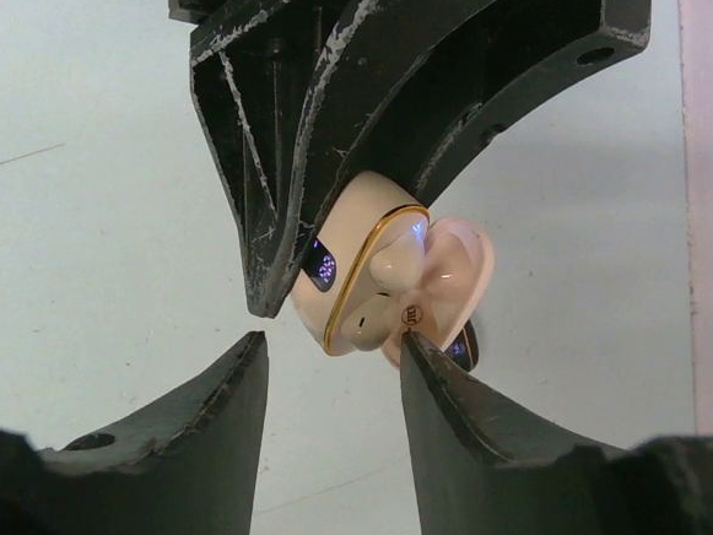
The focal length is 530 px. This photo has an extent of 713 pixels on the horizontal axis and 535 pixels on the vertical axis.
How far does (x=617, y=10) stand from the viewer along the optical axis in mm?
111

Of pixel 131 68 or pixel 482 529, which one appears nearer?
pixel 482 529

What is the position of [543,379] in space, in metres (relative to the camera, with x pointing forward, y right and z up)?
(0.505, 0.177, -0.107)

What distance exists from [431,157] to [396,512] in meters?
0.361

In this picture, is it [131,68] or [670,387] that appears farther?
[670,387]

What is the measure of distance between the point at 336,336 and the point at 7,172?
0.262 m

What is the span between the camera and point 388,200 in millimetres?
136

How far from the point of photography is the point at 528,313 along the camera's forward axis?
1.629 ft

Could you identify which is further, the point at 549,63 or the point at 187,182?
the point at 187,182

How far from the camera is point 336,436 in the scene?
0.400 metres

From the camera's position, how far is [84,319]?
31.9 cm

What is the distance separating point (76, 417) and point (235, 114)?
0.826ft

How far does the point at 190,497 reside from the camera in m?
0.070

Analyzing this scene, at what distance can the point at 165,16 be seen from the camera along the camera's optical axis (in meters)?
0.345

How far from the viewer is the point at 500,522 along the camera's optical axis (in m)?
0.062

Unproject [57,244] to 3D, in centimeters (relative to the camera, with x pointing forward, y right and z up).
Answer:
(31.3, -18.2, 1.4)

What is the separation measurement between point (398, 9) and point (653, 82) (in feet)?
1.995

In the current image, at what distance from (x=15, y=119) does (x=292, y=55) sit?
254mm

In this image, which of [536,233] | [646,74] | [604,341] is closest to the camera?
[536,233]

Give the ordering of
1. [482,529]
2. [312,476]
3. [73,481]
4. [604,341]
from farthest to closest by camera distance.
[604,341] > [312,476] > [482,529] > [73,481]

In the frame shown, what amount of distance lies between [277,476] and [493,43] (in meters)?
0.335

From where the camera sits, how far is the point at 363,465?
0.411 meters

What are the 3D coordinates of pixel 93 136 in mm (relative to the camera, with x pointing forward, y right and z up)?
(324, -164, 82)
